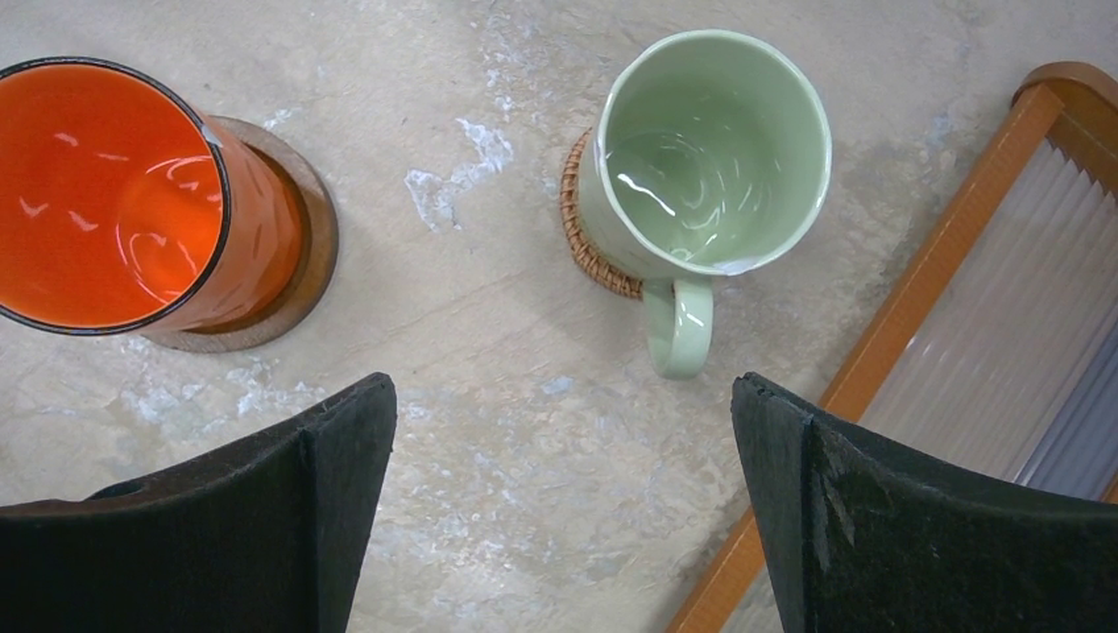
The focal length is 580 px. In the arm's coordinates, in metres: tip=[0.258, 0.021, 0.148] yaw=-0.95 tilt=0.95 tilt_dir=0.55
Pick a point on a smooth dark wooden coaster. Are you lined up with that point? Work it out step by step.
Smooth dark wooden coaster: at (245, 332)
Going straight down, the gripper lands at: (539, 369)
Offset right in the picture: about -0.138 m
Offset up in the picture: about 0.017 m
Picture right, in the arm's axes = (cos(yaw), sin(yaw)) = (cos(-0.95), sin(-0.95)) = (0.582, -0.813)
Picture up, in the arm's axes = (-sin(yaw), cos(yaw)) = (0.813, 0.582)
Move = offset right * picture right + offset up * picture up = -0.138 * (0.582, -0.813) + 0.017 * (0.813, 0.582) = (-0.066, 0.122) m
Goal = tip + move = (0.258, 0.021) + (-0.066, 0.122) = (0.192, 0.143) m
Distance to move = sqrt((-0.066)^2 + 0.122^2) = 0.139 m
Lined up (within 0.02 m)? 0.139 >= 0.02, so no
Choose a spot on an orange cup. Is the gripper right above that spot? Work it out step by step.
Orange cup: at (153, 230)
Going straight down, the gripper lands at: (539, 369)
Offset right in the picture: about -0.174 m
Offset up in the picture: about 0.063 m
Picture right, in the arm's axes = (cos(yaw), sin(yaw)) = (cos(-0.95), sin(-0.95)) = (0.582, -0.813)
Picture up, in the arm's axes = (-sin(yaw), cos(yaw)) = (0.813, 0.582)
Move = offset right * picture right + offset up * picture up = -0.174 * (0.582, -0.813) + 0.063 * (0.813, 0.582) = (-0.050, 0.178) m
Goal = tip + move = (0.258, 0.021) + (-0.050, 0.178) = (0.208, 0.199) m
Distance to move = sqrt((-0.050)^2 + 0.178^2) = 0.185 m
Lined up (within 0.02 m)? 0.185 >= 0.02, so no
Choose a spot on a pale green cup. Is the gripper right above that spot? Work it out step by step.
Pale green cup: at (704, 170)
Going straight down, the gripper lands at: (539, 369)
Offset right in the picture: about 0.082 m
Offset up in the picture: about 0.099 m
Picture right, in the arm's axes = (cos(yaw), sin(yaw)) = (cos(-0.95), sin(-0.95)) = (0.582, -0.813)
Picture up, in the arm's axes = (-sin(yaw), cos(yaw)) = (0.813, 0.582)
Move = offset right * picture right + offset up * picture up = 0.082 * (0.582, -0.813) + 0.099 * (0.813, 0.582) = (0.128, -0.009) m
Goal = tip + move = (0.258, 0.021) + (0.128, -0.009) = (0.386, 0.012) m
Distance to move = sqrt(0.128^2 + (-0.009)^2) = 0.128 m
Lined up (within 0.02 m)? 0.128 >= 0.02, so no
